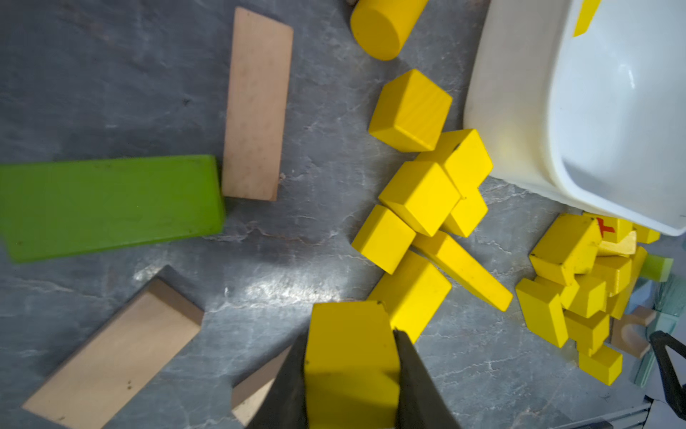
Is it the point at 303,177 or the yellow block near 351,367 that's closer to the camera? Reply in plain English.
The yellow block near 351,367 sits closer.
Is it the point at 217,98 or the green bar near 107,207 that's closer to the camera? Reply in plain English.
The green bar near 107,207 sits closer.
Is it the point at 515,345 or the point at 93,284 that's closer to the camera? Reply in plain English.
The point at 93,284 sits closer.
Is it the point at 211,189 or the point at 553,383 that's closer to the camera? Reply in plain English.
The point at 211,189 sits closer.
